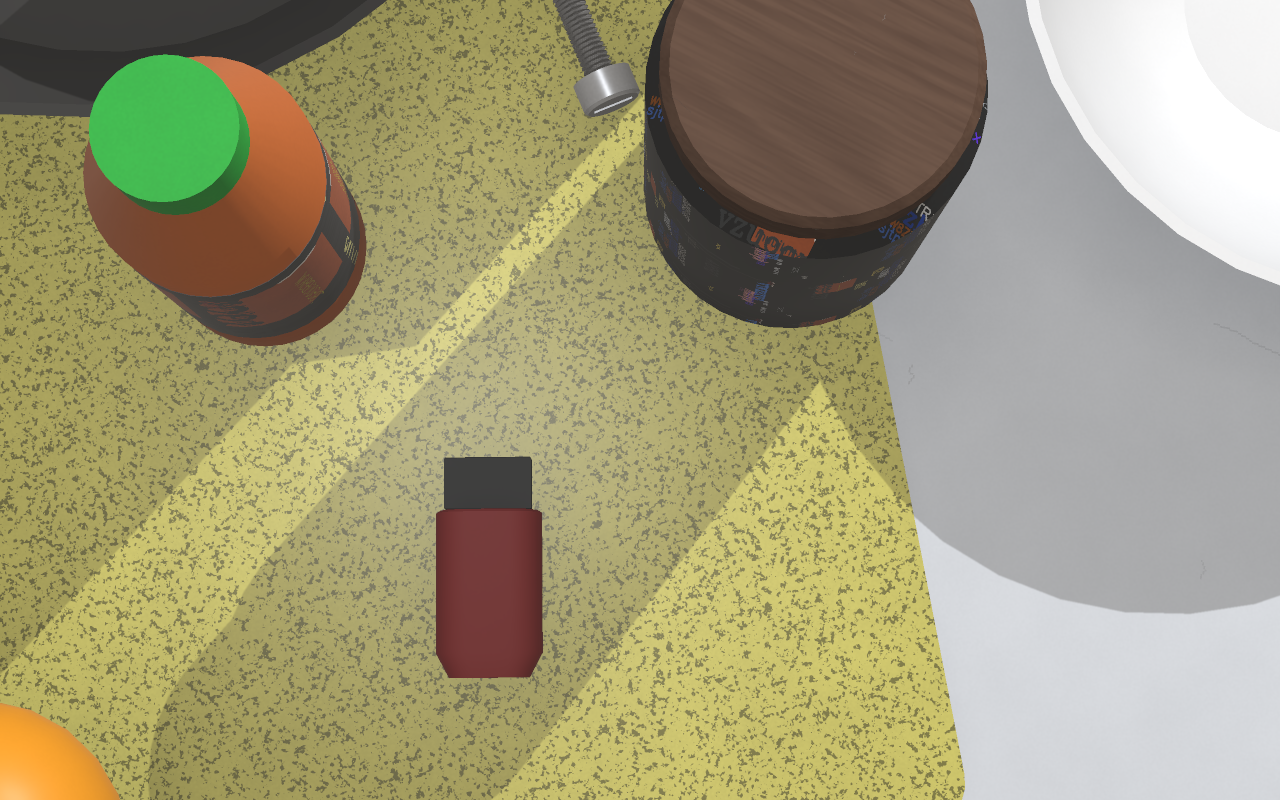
Operator: How far off is the bottle at (223,197) from whoever took this picture?
1. 177 centimetres
2. 92 centimetres
3. 341 centimetres
4. 48 centimetres
Robot: 4
Operator: Depth estimate for the point at (299,124), please.
1. 51 centimetres
2. 94 centimetres
Robot: 1
Operator: Is the plug at (488,569) more than 24 centimetres from where the picture was taken?
1. No
2. Yes
Robot: 2
Operator: From the jar at (806,146), how far is the point at (299,124)?
1. 5 centimetres
2. 23 centimetres
3. 48 centimetres
4. 11 centimetres
Robot: 4
Operator: Work out how far the jar at (806,146) is from the camera's viewpoint.
1. 30 centimetres
2. 48 centimetres
Robot: 2
Operator: camera to the point at (378,394) distance pls
1. 59 centimetres
2. 32 centimetres
Robot: 1
Operator: Range to the point at (140,285)?
1. 39 centimetres
2. 60 centimetres
Robot: 2
Operator: Distance of the point at (897,50) from the lens?
1. 48 centimetres
2. 94 centimetres
3. 24 centimetres
Robot: 1
